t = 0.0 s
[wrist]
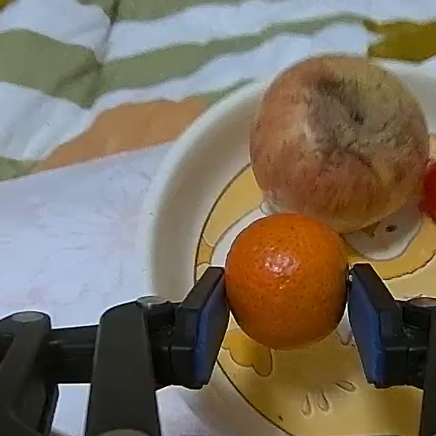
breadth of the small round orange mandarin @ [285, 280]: 1.2 inches
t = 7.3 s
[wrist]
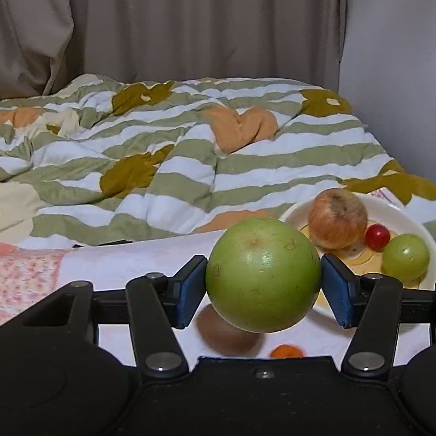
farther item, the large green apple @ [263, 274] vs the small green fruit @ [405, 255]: the small green fruit
